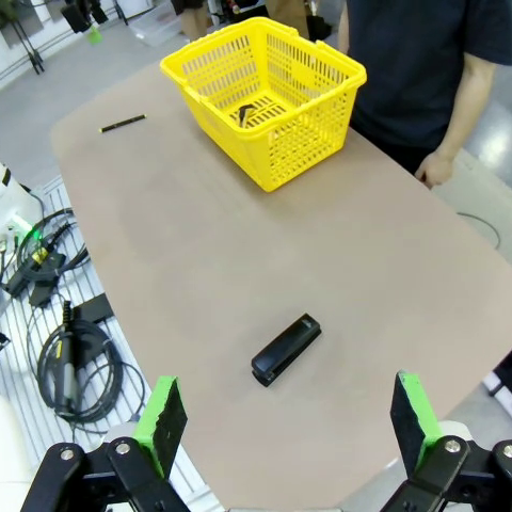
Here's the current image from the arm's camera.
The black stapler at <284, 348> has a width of 1.6 inches.
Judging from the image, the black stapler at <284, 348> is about 4.6 inches long.
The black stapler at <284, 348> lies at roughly 20.8 inches from the camera.
